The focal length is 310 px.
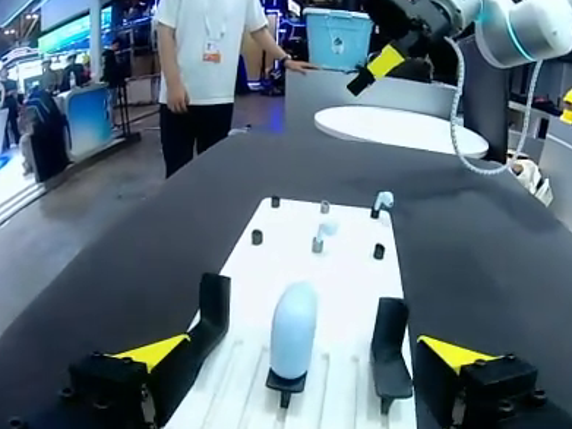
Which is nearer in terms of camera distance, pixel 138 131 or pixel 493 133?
pixel 493 133

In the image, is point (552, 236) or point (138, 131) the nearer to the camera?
point (552, 236)

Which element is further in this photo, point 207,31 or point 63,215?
point 63,215

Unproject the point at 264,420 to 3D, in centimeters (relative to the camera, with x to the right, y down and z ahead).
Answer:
(-1.3, 11.2, 14.0)

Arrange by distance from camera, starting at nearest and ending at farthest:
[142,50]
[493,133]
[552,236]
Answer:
1. [552,236]
2. [493,133]
3. [142,50]

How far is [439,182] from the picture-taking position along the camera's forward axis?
0.480 meters

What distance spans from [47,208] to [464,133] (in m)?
2.699

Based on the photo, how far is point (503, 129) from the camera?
78.2 centimetres

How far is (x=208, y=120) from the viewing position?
1269mm

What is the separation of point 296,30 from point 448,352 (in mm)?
5863

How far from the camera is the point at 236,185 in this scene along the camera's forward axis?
0.451m

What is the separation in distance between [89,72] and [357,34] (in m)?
2.882

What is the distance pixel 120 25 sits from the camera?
14.903ft

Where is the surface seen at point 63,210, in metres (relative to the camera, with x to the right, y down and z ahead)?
(-1.655, -0.053, 1.858)

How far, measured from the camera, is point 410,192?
43.8 centimetres

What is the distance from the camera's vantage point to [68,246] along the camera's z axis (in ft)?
4.841

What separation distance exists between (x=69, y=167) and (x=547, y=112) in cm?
420.6

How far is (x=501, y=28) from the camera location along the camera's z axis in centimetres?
32.1

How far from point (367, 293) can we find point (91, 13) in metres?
3.881

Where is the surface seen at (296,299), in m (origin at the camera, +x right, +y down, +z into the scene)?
(0.005, 0.043, 0.151)

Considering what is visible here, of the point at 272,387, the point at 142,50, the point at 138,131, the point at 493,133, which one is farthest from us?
the point at 142,50

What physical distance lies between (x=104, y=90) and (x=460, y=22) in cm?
333.7

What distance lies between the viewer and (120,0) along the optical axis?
170.67 inches
